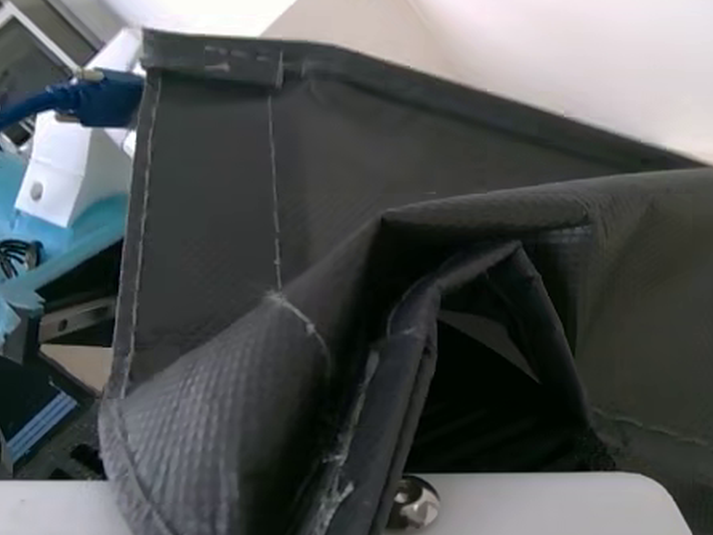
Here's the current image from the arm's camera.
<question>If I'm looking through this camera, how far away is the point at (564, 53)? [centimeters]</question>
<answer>76.2 centimeters</answer>
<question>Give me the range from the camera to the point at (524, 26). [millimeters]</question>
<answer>779 millimeters</answer>
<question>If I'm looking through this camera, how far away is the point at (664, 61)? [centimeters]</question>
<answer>64.7 centimeters</answer>
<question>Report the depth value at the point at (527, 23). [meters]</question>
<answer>0.771 meters</answer>
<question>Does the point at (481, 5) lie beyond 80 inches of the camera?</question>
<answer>nope</answer>
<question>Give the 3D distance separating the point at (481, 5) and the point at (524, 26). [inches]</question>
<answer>2.8 inches</answer>
